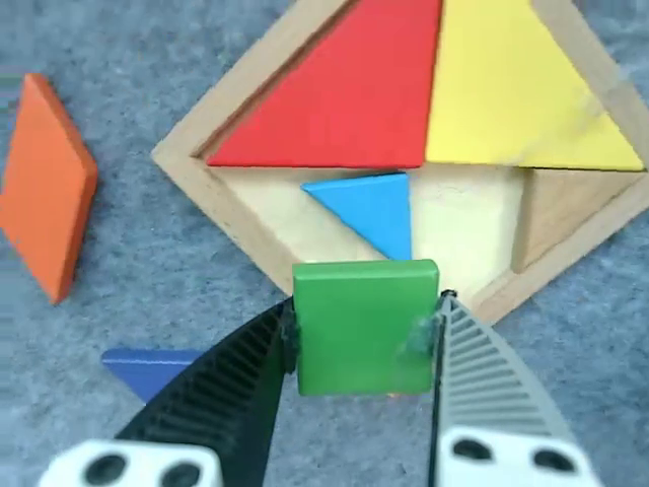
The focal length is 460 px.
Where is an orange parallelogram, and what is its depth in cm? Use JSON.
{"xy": [46, 198], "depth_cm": 14.8}
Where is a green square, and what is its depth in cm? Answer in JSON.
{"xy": [364, 324], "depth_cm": 11.6}
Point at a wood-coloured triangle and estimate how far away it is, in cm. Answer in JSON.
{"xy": [563, 203], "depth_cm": 14.1}
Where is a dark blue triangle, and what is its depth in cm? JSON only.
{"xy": [152, 366], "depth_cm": 16.3}
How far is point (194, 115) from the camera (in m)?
0.142
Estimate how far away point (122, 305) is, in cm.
16.7
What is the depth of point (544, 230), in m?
0.144
